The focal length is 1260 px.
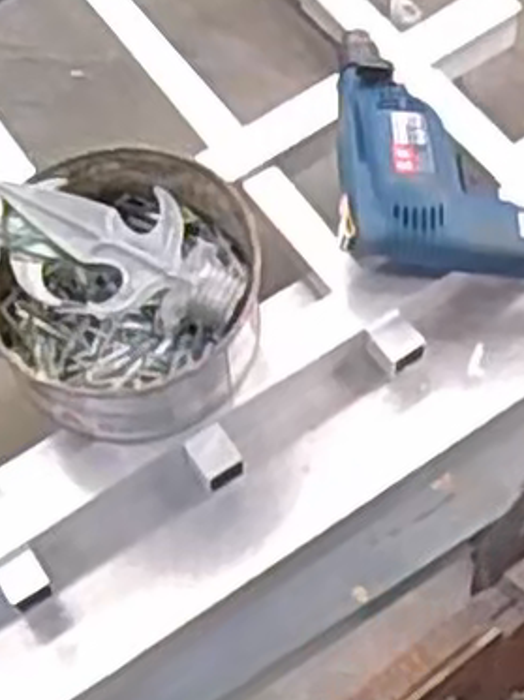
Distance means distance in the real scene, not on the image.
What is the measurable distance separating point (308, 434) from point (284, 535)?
6.9 cm

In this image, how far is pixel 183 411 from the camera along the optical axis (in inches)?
29.20

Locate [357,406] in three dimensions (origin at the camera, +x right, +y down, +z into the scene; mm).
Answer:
(58, 34, 794)

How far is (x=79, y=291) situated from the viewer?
2.496ft

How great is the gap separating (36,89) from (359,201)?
1.108m

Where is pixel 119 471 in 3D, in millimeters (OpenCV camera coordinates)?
(-86, 73, 757)

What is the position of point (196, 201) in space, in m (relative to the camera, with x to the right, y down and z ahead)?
(-0.040, -0.091, 0.771)

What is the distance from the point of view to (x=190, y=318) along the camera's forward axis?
72.5 centimetres

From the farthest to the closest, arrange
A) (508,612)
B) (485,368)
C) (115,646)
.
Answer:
(485,368)
(115,646)
(508,612)

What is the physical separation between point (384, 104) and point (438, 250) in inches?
3.96

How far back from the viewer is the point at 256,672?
3.020 feet

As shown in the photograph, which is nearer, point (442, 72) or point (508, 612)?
point (508, 612)

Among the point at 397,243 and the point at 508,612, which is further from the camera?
the point at 397,243

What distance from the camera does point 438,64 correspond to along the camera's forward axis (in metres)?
0.865

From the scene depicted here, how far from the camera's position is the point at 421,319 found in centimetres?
78.7

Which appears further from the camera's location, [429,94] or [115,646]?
[429,94]

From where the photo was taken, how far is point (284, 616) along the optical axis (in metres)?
0.922

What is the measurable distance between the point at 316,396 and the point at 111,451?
13.2 centimetres

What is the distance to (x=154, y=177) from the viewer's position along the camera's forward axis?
2.508ft

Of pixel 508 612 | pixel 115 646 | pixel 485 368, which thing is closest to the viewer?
pixel 508 612

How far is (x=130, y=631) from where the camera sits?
0.733 metres

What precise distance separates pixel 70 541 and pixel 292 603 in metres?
0.230

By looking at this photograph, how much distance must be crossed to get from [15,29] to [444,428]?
1.179 metres
